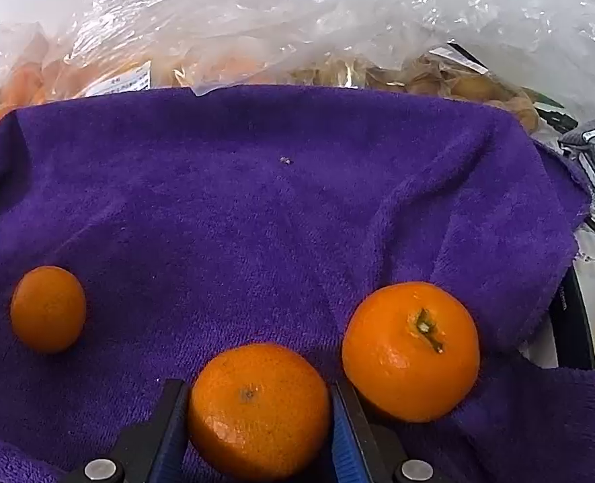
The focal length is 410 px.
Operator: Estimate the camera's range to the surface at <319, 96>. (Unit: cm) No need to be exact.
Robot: Its depth is about 20 centimeters.
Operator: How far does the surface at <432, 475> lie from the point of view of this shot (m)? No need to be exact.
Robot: Depth: 0.07 meters.
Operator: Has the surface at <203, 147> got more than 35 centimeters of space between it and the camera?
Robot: nope
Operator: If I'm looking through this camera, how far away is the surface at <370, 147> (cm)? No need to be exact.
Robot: Somewhere near 21 centimeters.
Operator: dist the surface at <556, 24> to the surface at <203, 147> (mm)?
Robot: It comes to 207 millimeters.
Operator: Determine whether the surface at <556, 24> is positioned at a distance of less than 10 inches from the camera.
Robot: yep
